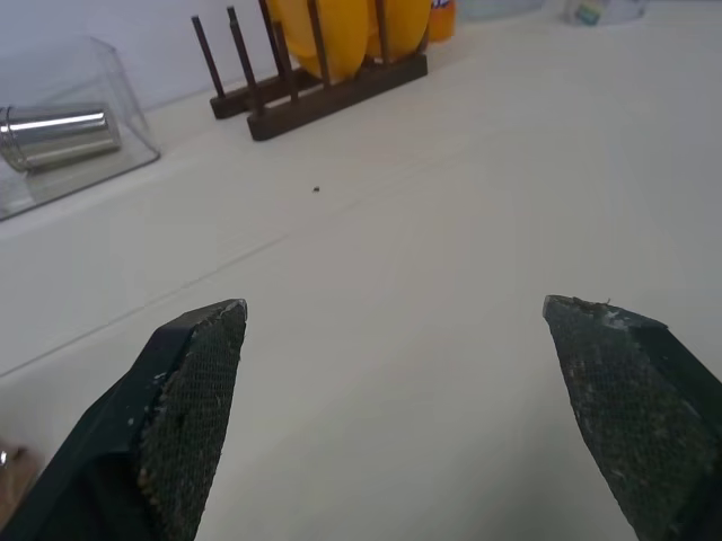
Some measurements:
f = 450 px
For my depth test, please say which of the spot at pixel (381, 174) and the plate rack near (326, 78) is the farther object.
The plate rack near (326, 78).
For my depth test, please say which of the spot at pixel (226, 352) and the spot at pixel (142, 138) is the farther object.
The spot at pixel (142, 138).
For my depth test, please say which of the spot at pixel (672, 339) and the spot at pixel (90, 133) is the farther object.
The spot at pixel (90, 133).
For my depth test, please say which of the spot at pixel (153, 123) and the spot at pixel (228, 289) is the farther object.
The spot at pixel (153, 123).
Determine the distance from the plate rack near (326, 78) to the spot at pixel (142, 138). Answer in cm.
Roughly 20.1 centimetres.
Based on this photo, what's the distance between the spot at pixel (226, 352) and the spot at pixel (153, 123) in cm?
Roughly 48.6 centimetres.
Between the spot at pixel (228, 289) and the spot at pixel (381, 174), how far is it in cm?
Roughly 13.7 centimetres.
